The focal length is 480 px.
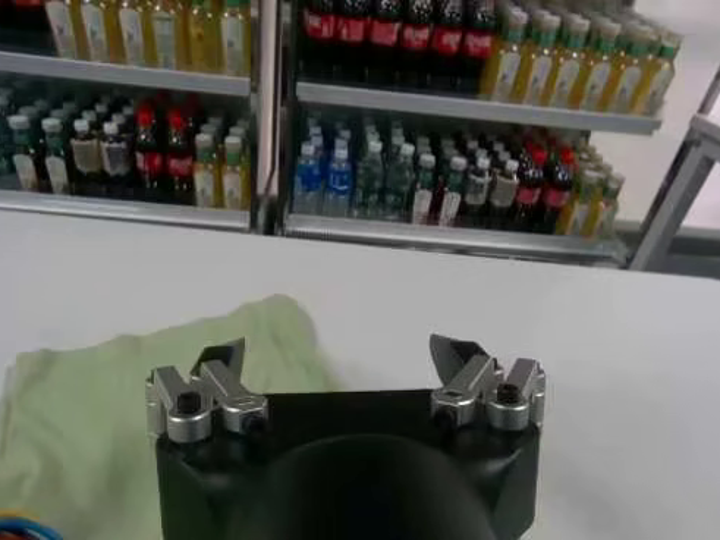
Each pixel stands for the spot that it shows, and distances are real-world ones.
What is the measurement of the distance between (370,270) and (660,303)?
0.229 meters

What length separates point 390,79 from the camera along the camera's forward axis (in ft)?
3.672

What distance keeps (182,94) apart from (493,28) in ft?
2.604

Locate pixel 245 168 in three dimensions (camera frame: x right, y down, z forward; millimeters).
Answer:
(-286, -254, 1193)

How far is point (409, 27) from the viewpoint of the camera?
105.2 centimetres

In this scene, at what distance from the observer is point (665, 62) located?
1.085 meters

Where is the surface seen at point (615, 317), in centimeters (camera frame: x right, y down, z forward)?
(18.8, 3.5, 35.6)

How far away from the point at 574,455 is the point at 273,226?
3.277 feet

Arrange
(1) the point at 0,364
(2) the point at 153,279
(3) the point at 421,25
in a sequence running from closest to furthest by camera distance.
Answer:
1. (1) the point at 0,364
2. (2) the point at 153,279
3. (3) the point at 421,25

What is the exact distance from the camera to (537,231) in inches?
50.52

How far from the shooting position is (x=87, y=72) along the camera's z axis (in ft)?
3.400

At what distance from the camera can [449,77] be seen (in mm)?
1126

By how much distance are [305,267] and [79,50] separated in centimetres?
101.8

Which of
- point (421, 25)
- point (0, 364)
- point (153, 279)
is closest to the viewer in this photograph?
point (0, 364)

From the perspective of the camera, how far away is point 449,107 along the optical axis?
1.101 meters

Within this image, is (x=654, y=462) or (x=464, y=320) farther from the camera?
(x=464, y=320)

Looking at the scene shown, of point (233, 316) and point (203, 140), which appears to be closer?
point (233, 316)

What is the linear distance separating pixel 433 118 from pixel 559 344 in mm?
1150

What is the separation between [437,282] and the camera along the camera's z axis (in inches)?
14.26

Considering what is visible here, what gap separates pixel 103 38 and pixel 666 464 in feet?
4.004

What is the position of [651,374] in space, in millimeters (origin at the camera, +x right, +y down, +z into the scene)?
(187, 67, 309)

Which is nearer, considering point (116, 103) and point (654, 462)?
point (654, 462)

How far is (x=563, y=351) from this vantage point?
31.8 cm
